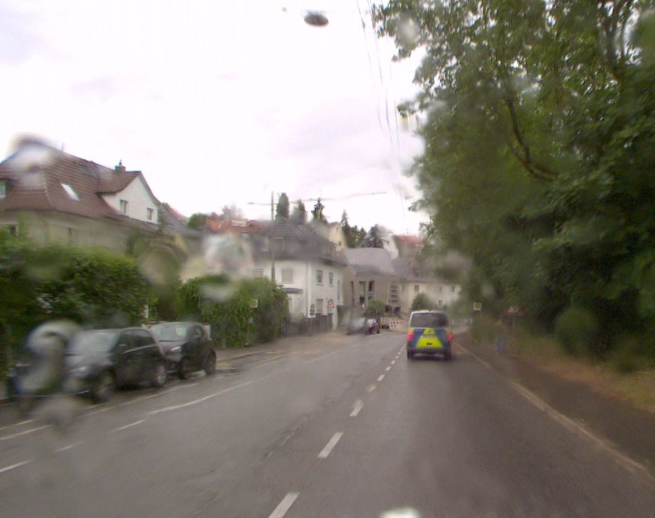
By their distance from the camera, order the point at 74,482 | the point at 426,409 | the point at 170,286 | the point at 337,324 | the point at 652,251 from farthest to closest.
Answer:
the point at 337,324, the point at 170,286, the point at 652,251, the point at 426,409, the point at 74,482

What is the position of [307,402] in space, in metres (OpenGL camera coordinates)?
(-0.32, -2.73, -11.71)

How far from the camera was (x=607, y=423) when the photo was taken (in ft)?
24.9

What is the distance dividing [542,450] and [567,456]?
442 mm

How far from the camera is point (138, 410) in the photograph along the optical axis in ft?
37.3

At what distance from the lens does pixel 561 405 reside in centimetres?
948

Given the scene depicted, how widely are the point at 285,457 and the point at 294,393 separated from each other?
19.6 ft

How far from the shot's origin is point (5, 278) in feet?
52.9

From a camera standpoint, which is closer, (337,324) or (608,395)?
(608,395)

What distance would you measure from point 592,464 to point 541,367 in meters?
11.7

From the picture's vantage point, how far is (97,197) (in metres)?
42.1

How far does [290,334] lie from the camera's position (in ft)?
151

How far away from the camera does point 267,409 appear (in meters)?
10.8

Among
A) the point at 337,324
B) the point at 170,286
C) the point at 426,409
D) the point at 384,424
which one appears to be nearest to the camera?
the point at 384,424

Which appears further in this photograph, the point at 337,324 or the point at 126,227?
the point at 337,324

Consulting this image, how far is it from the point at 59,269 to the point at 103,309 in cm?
232

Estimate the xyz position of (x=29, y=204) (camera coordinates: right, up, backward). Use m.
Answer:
(-15.42, 2.65, -35.40)

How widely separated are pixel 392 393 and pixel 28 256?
9.96 m

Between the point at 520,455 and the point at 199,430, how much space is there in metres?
4.71

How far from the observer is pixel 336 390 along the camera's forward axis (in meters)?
13.6

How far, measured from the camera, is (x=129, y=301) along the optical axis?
2094cm

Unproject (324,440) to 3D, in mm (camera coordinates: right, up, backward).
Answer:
(6, -2349, -7897)
